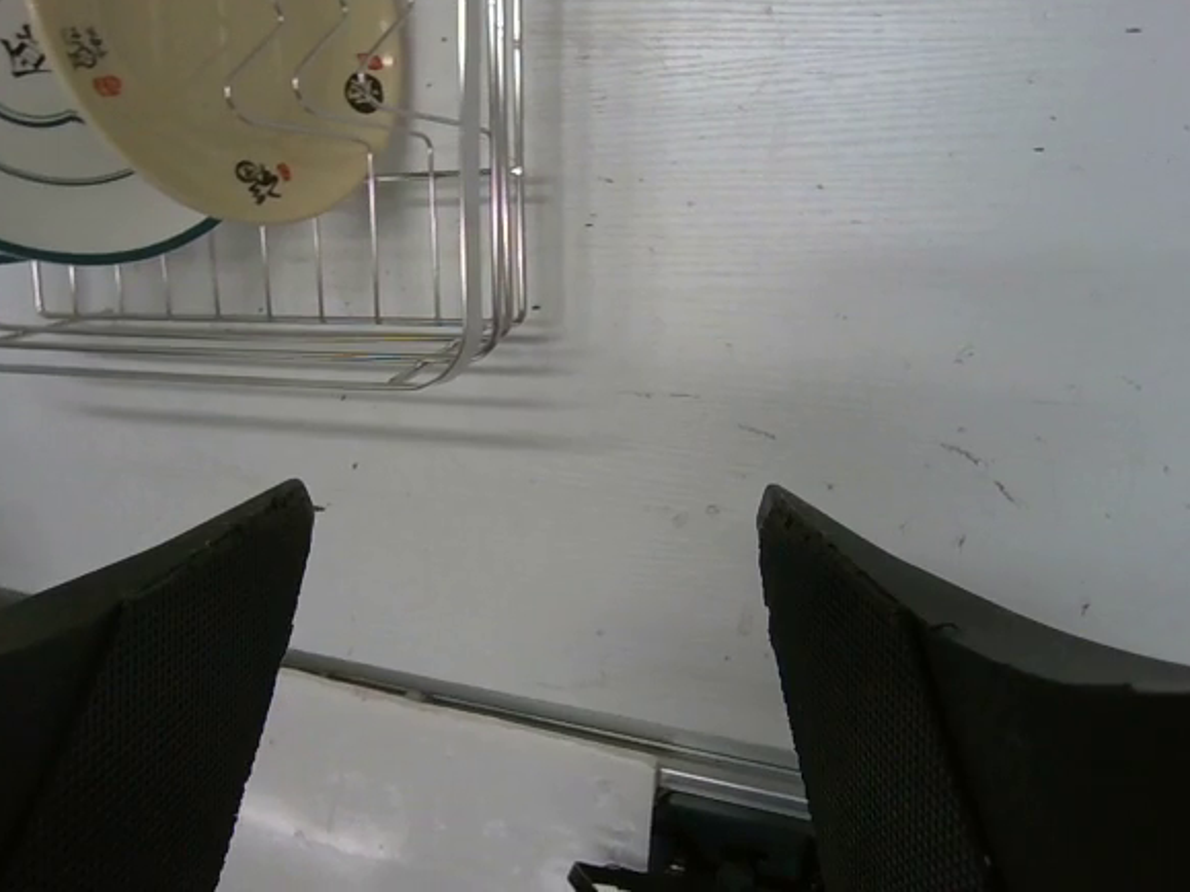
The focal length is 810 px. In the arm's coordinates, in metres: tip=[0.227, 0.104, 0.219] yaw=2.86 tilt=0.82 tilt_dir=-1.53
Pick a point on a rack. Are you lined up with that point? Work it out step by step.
Rack: at (385, 294)
Where the gripper would land if lowered straight down: (709, 392)
Offset right in the picture ≈ -0.157 m
Offset up in the picture ≈ 0.041 m
Picture right, in the arm's axes = (cos(yaw), sin(yaw)) = (cos(2.86), sin(2.86)) = (-0.961, 0.278)
Picture up, in the arm's axes = (-sin(yaw), cos(yaw)) = (-0.278, -0.961)
Move = offset right × picture right + offset up × picture up = -0.157 × (-0.961, 0.278) + 0.041 × (-0.278, -0.961) = (0.139, -0.083) m
Target = tip + move = (0.227, 0.104) + (0.139, -0.083) = (0.366, 0.021) m
Distance to move = √(0.139² + (-0.083)²) = 0.162 m
Lined up (within 0.02 m)? 0.162 ≥ 0.02, so no
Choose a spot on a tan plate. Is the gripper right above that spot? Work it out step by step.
Tan plate: at (198, 38)
Where the gripper would land if lowered straight down: (709, 392)
Offset right in the picture ≈ -0.178 m
Offset up in the picture ≈ 0.135 m
Picture right, in the arm's axes = (cos(yaw), sin(yaw)) = (cos(2.86), sin(2.86)) = (-0.961, 0.278)
Picture up, in the arm's axes = (-sin(yaw), cos(yaw)) = (-0.278, -0.961)
Move = offset right × picture right + offset up × picture up = -0.178 × (-0.961, 0.278) + 0.135 × (-0.278, -0.961) = (0.134, -0.179) m
Target = tip + move = (0.227, 0.104) + (0.134, -0.179) = (0.361, -0.075) m
Distance to move = √(0.134² + (-0.179)²) = 0.224 m
Lined up (within 0.02 m)? 0.224 ≥ 0.02, so no
